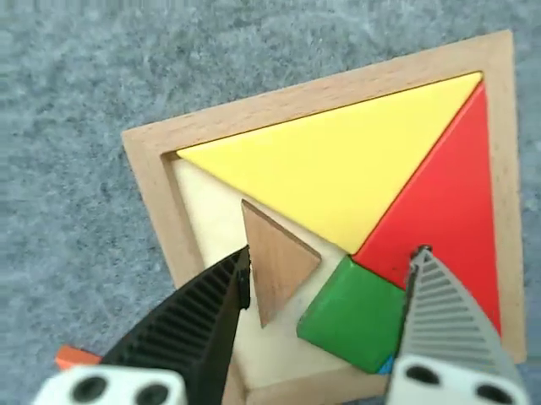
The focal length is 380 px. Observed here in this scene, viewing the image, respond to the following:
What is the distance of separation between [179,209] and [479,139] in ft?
0.33

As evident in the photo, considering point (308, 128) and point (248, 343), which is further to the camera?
point (248, 343)

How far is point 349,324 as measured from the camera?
13.8cm

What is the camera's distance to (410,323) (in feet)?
0.28

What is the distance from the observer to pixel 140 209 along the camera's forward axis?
136 millimetres

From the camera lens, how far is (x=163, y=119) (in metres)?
0.13

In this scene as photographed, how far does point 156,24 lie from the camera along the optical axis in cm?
11.8

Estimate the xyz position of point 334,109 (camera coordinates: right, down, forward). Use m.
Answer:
(0.019, -0.029, 0.117)

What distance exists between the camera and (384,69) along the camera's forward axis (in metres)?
0.11

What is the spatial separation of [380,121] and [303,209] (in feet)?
0.12

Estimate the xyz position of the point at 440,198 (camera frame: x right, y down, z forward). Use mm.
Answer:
(55, -2, 125)

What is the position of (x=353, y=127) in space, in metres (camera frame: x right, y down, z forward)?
(0.026, -0.023, 0.118)

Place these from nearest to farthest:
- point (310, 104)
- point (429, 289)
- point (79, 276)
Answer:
point (429, 289) → point (310, 104) → point (79, 276)

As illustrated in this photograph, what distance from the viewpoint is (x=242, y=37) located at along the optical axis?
4.72 inches

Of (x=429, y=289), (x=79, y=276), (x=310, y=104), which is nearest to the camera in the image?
(x=429, y=289)

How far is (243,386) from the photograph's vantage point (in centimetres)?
15.2

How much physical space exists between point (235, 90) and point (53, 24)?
2.32 inches

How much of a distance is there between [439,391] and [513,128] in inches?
3.55

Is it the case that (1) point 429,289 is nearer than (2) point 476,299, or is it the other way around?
(1) point 429,289

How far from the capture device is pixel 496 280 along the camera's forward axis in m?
0.13

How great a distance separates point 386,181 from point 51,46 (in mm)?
114

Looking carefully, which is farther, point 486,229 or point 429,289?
point 486,229

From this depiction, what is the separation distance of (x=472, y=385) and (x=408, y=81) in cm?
8.4
